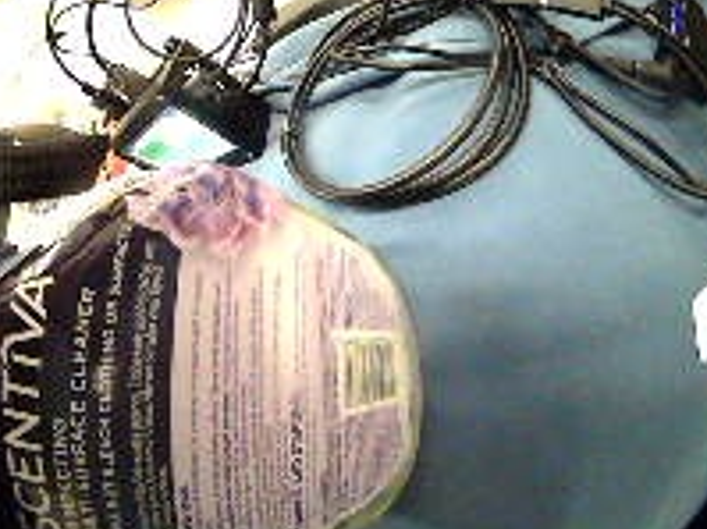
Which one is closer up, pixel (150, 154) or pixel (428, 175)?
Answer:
Pixel (428, 175).
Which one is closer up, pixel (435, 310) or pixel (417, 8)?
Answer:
Pixel (435, 310).
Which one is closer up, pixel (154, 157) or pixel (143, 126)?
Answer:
Pixel (143, 126).
